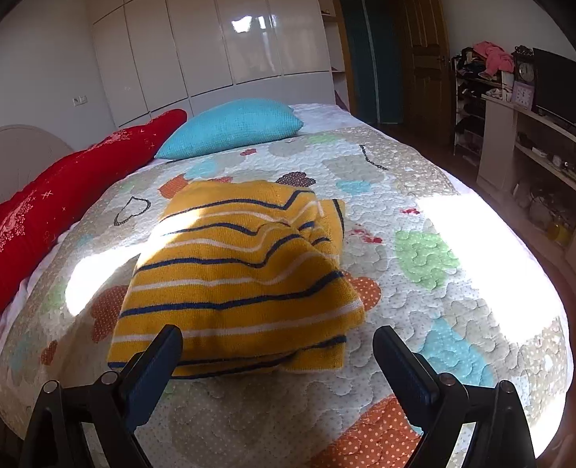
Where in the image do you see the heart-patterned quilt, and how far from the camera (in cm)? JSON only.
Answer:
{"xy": [432, 262], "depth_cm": 22.6}

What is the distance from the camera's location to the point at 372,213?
308 mm

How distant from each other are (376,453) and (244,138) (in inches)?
27.32

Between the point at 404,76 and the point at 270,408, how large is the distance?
3.514 metres

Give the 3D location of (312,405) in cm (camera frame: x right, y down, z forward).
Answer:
(1.9, 12.0, 13.9)

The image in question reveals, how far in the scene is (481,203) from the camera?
29.4 cm

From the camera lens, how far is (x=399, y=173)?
39.3cm

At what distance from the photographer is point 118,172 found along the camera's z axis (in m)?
0.697

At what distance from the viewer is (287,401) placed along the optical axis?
145 mm

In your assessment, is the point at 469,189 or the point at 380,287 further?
the point at 469,189

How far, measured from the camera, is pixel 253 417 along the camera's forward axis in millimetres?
137

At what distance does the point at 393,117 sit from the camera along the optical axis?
286.6 cm

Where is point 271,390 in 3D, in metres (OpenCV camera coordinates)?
(-0.012, 0.115, 0.153)

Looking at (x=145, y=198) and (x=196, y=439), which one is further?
(x=145, y=198)

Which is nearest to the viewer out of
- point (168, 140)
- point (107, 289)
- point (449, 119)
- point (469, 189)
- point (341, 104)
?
point (107, 289)

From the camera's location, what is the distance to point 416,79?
2.173m

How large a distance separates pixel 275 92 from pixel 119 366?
7.288 feet

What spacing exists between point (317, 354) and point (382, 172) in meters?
0.348

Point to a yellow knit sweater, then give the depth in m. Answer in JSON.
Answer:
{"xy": [238, 277], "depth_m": 0.179}
